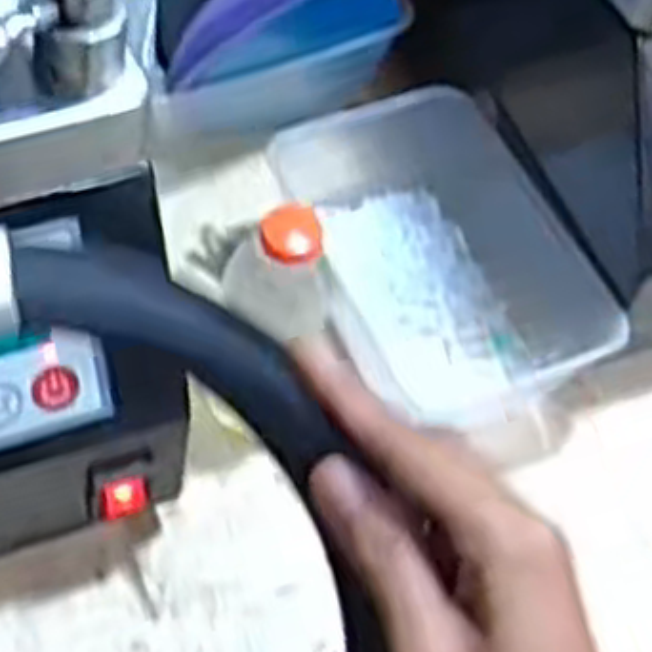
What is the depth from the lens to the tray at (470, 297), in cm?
69.9
